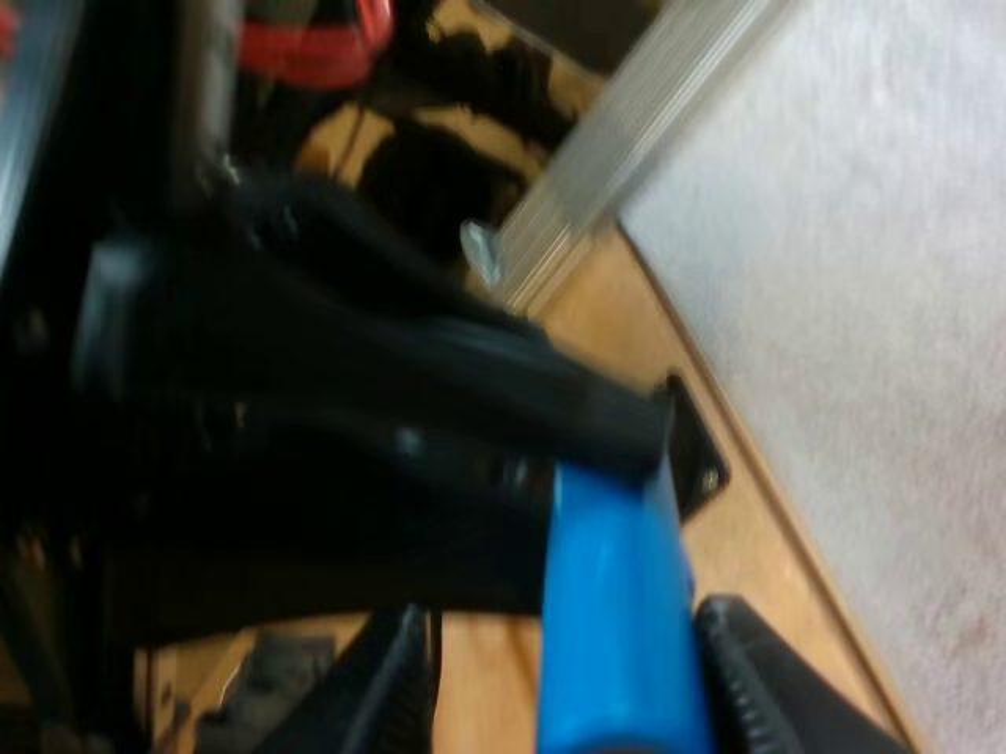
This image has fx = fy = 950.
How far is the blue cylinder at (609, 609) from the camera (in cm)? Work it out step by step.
True size ≈ 1.7 cm
Edge pixels: (543, 609), (689, 609)
Size in the image = 689 − 543 = 146 px
Depth = focal length × true size / size in the image = 950 × 1.7 / 146 = 11.1 cm
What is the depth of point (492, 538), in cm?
14.8
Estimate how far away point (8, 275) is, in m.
0.12
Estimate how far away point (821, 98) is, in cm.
46.0
